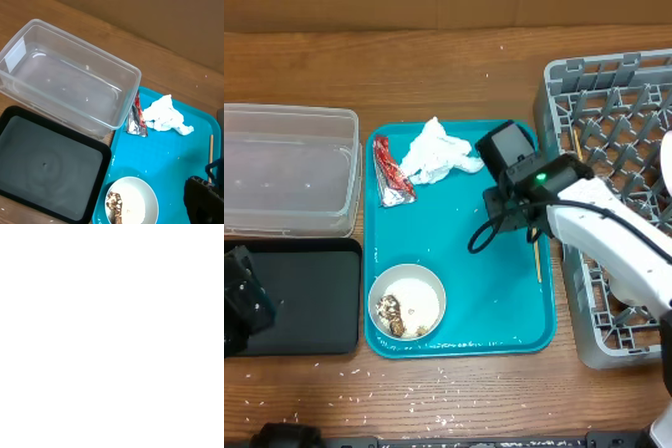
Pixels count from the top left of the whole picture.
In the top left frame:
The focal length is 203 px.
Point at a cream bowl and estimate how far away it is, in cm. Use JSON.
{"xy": [131, 199], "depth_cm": 46.2}
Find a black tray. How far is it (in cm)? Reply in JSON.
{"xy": [39, 164], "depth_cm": 46.6}
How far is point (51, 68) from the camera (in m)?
0.575
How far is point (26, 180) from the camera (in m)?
0.447
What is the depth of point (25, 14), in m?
0.644
